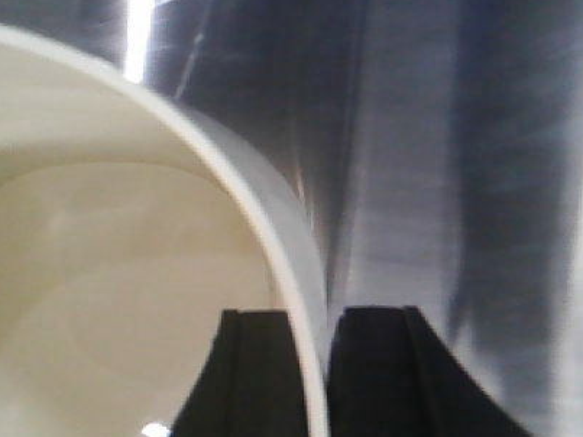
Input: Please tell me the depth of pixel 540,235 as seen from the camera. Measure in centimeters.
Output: 21.8 cm
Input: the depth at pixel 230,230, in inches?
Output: 7.0 in
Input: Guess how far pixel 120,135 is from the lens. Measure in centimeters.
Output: 14.9 cm
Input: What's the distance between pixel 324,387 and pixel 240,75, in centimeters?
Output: 15.2 cm
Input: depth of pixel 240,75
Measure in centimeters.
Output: 22.6 cm
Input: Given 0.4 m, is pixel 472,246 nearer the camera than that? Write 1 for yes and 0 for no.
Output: 1
